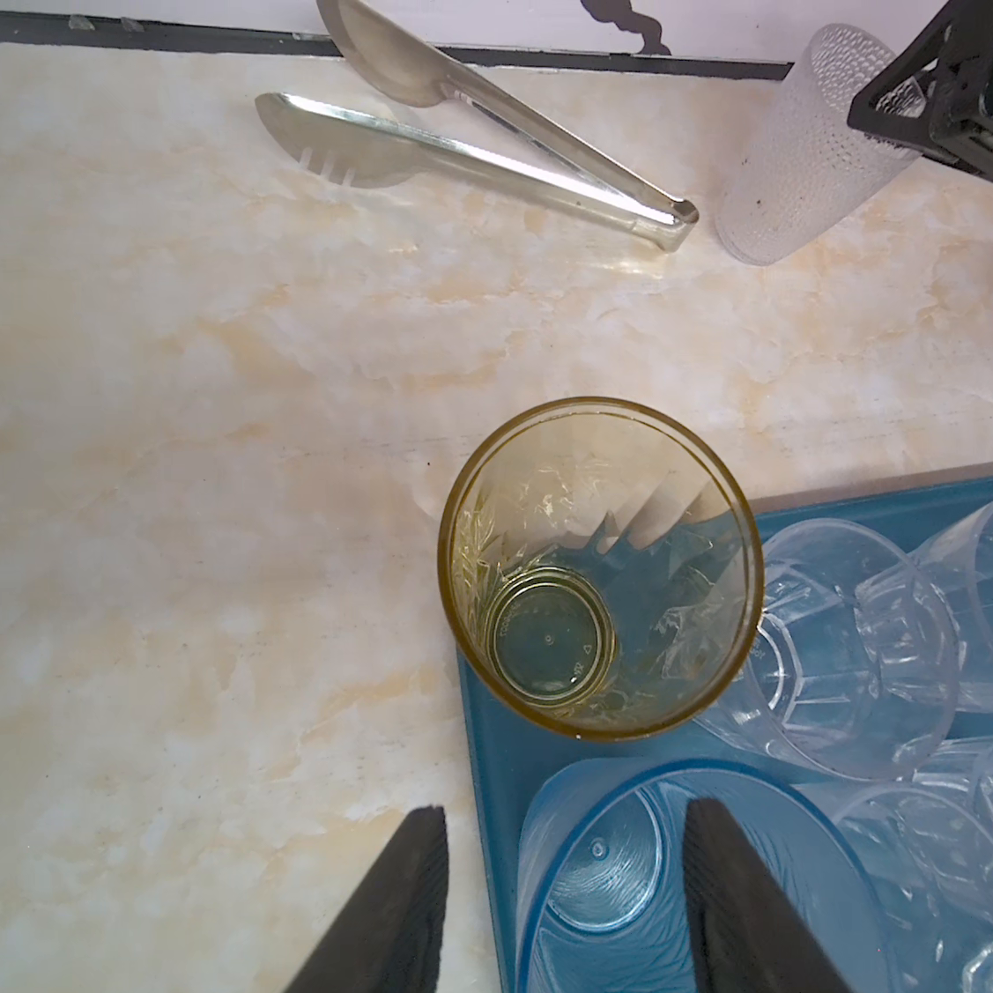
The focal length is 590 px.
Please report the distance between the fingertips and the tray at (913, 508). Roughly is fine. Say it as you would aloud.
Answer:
three hundred twelve millimetres
